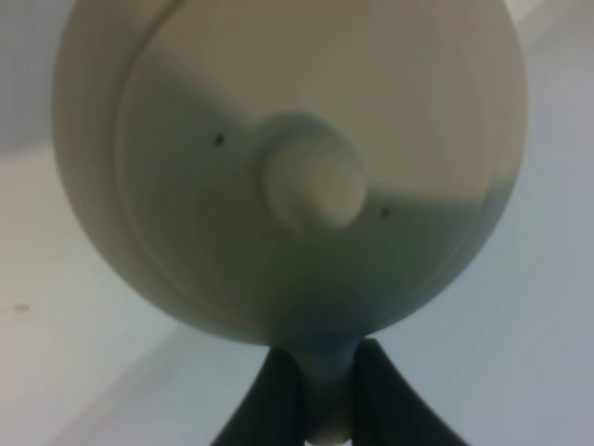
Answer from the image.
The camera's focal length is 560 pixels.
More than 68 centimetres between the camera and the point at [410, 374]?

no

